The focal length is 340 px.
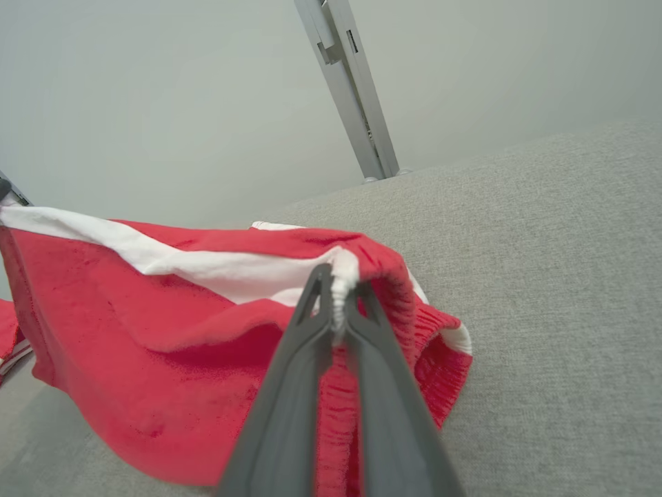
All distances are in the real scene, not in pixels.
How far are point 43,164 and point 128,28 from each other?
491 millimetres

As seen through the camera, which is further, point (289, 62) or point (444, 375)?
point (289, 62)

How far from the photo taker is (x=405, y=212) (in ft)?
0.990

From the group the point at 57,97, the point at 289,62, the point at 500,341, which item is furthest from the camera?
the point at 57,97

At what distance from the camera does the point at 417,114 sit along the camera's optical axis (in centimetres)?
60.8

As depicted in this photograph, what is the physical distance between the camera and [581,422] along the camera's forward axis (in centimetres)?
13.6

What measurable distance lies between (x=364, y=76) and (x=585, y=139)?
0.390 meters

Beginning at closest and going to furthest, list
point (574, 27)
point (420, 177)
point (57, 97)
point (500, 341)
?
point (500, 341)
point (420, 177)
point (574, 27)
point (57, 97)

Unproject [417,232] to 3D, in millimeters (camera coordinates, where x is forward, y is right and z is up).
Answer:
(271, 69, 12)

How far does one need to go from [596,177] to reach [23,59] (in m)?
1.024

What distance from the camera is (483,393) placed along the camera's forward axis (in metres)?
0.159

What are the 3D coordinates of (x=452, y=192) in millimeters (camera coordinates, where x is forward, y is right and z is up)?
(302, 108, 49)

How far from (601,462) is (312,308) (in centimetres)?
12.9

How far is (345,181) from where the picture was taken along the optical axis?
0.720 meters

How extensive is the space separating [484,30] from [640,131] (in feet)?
1.104

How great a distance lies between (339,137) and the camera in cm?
66.6

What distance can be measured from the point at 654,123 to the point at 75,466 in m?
0.516

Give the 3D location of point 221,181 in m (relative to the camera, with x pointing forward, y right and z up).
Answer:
(0.785, -0.252, 0.154)

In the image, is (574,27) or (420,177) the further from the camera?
(574,27)

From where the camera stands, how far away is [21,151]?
849 mm

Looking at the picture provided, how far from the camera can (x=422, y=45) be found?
54.1 cm

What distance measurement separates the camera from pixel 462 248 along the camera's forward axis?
23.7 cm

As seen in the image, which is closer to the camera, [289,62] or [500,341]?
[500,341]
